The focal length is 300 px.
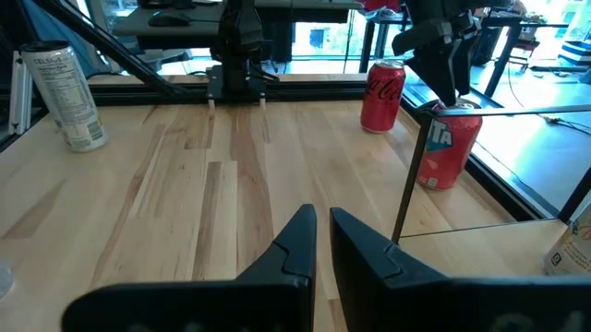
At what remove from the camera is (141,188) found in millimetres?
409

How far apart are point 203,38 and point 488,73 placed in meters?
3.525

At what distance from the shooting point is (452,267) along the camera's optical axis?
0.276m

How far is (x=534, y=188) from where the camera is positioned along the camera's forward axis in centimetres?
187.4

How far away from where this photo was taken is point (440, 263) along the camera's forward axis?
11.02 inches

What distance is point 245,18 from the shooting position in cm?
55.6

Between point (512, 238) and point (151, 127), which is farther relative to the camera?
point (151, 127)

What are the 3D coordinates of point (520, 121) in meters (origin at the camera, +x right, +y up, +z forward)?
(1.990, 0.415, 2.697)

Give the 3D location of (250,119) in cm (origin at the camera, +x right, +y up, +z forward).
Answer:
(-9.9, 9.4, 59.2)

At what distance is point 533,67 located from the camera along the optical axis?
3605mm

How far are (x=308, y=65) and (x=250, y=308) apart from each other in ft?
12.014

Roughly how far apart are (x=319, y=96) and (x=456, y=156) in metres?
0.370

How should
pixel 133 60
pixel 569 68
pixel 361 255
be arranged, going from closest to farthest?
pixel 361 255 → pixel 133 60 → pixel 569 68

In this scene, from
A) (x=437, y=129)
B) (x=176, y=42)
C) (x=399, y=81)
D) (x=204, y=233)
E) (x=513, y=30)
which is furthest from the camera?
(x=513, y=30)

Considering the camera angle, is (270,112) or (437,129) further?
(270,112)

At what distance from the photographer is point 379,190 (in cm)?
43.2

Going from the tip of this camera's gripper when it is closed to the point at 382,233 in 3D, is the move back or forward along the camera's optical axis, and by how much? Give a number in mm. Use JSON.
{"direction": "forward", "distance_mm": 256}

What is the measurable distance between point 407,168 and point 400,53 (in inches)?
8.21

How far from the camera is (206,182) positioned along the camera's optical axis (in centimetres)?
42.7

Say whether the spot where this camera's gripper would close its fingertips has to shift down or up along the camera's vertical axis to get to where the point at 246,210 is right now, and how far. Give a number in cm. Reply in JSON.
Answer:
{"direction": "down", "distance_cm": 3.8}

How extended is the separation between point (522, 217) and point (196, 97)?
0.606 metres

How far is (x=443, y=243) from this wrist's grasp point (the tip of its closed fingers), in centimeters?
23.8

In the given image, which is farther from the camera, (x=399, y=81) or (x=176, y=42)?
(x=176, y=42)

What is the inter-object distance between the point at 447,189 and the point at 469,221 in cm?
6.4

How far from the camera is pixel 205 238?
0.345 metres

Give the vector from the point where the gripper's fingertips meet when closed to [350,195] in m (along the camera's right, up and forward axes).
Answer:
(0.058, -0.022, 0.310)

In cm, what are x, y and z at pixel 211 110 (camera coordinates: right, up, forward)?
(-18.4, 11.6, 61.1)
